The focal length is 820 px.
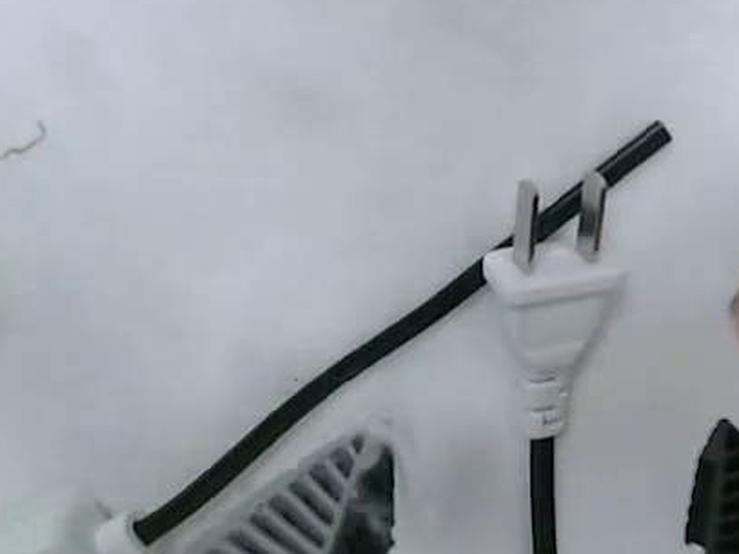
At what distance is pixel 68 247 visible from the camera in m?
0.159

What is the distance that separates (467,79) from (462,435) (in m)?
0.074

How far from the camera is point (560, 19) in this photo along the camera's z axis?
0.135m

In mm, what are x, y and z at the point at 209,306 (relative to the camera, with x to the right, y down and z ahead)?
(-31, 6, 162)

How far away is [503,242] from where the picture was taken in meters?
0.153

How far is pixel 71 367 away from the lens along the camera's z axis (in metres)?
0.170

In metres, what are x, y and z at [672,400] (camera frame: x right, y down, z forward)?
(0.062, 0.025, 0.165)

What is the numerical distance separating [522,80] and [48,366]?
0.355 ft

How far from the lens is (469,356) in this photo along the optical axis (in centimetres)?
16.3

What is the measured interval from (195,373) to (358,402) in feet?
0.109

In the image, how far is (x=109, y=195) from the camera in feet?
0.505

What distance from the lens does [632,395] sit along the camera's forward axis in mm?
165

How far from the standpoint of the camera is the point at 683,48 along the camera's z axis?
5.36 inches

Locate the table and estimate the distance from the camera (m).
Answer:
(227, 40), 0.141 m
